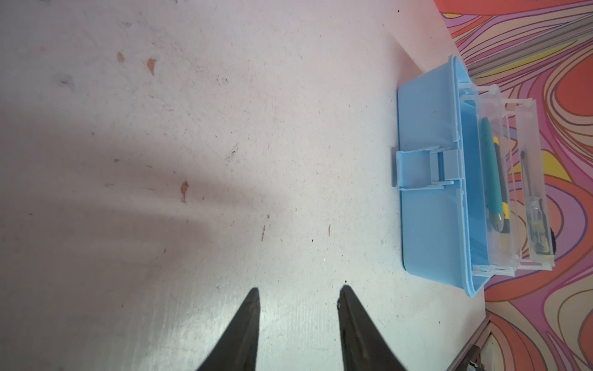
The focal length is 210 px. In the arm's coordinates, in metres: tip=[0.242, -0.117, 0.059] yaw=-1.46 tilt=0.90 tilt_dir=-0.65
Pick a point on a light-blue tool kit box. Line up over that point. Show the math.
Light-blue tool kit box: at (476, 232)
Spot straight below the gripper: (243, 276)
Offset right in the picture ≈ 0.325 m
Offset up in the picture ≈ 0.010 m
Picture right, in the arm's axes = (cos(yaw), sin(yaw)) = (cos(-1.46), sin(-1.46)) = (0.111, -0.994)
Picture up, in the arm's axes = (-sin(yaw), cos(yaw)) = (0.994, 0.111)
Move = offset right × picture right + offset up × picture up = 0.325 × (0.111, -0.994) + 0.010 × (0.994, 0.111) = (0.046, -0.322) m
New position = tip + move = (0.242, -0.117) + (0.046, -0.322) = (0.288, -0.439) m
Distance to move = √(0.046² + (-0.322)²) = 0.325 m
Lined up before moving (within 0.02 m)? 0.325 ≥ 0.02, so no
